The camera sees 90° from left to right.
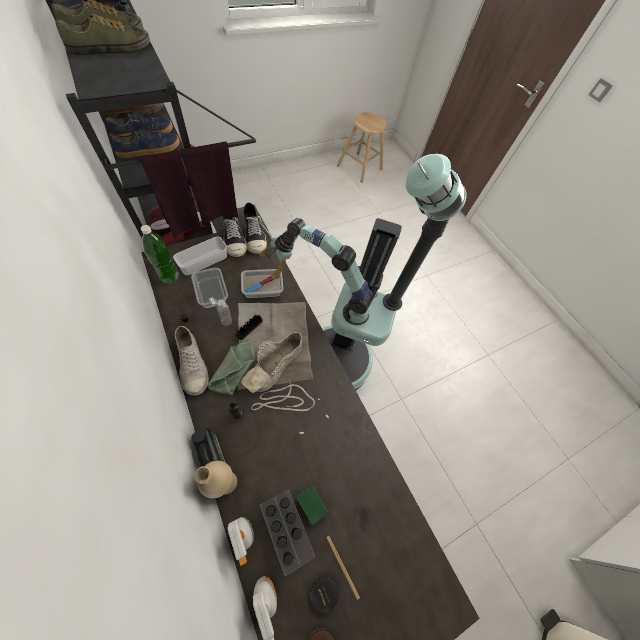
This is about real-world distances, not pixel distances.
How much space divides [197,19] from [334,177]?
1.481 m

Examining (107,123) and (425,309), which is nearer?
(107,123)

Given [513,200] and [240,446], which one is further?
[513,200]

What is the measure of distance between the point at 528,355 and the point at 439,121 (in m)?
2.153

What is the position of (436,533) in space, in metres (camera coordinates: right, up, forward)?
(0.620, -1.136, 1.702)

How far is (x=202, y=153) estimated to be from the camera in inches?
46.72

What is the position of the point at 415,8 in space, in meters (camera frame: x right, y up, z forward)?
(0.754, 2.459, 2.524)

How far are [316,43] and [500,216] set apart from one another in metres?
1.969

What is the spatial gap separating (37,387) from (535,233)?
9.666 ft

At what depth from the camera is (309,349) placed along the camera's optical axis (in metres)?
1.330

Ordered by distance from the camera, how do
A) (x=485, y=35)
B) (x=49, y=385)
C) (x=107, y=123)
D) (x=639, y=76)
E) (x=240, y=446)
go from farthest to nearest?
(x=485, y=35)
(x=639, y=76)
(x=107, y=123)
(x=240, y=446)
(x=49, y=385)

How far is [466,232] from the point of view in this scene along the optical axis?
2.867 m

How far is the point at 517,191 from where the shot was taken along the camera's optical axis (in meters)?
2.447

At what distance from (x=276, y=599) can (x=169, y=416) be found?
1.951 feet

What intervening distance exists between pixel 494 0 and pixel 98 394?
318.2 centimetres

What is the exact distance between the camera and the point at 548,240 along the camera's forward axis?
93.10 inches

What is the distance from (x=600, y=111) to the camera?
6.076 ft

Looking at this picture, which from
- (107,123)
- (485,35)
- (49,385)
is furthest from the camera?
(485,35)

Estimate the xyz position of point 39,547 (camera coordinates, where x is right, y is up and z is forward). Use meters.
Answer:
(-0.233, -0.189, 0.265)

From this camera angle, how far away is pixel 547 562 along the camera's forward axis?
1.689 meters

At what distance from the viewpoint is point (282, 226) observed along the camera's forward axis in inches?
105.20

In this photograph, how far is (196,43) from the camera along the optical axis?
209.8 centimetres

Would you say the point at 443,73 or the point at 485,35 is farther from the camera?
the point at 443,73
